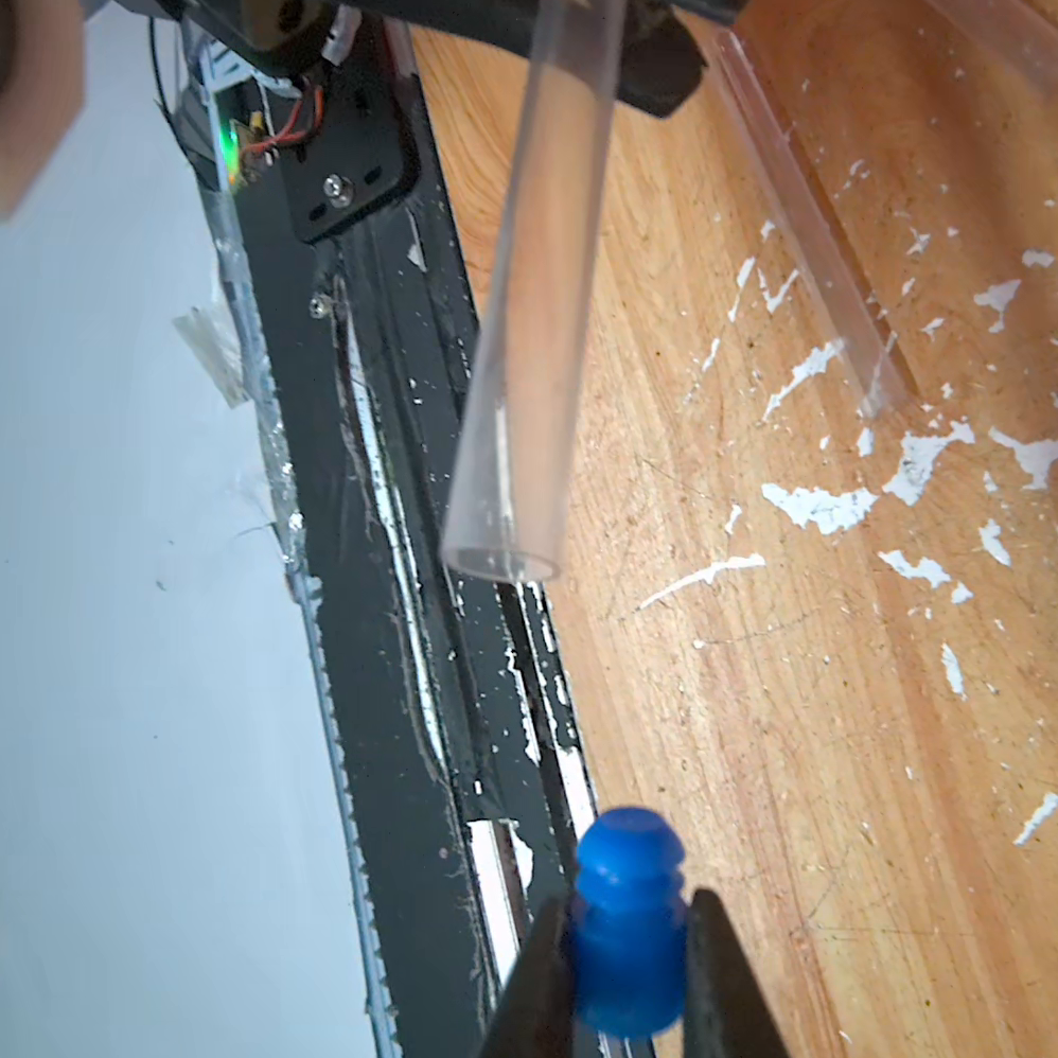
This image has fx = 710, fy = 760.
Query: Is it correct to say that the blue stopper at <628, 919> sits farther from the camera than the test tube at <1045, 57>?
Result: No
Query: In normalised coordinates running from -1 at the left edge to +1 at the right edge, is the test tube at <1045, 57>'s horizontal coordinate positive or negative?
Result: Positive
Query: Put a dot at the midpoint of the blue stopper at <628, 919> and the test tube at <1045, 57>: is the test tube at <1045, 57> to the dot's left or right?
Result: Right
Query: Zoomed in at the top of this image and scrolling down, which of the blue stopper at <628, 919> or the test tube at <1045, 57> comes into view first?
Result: The test tube
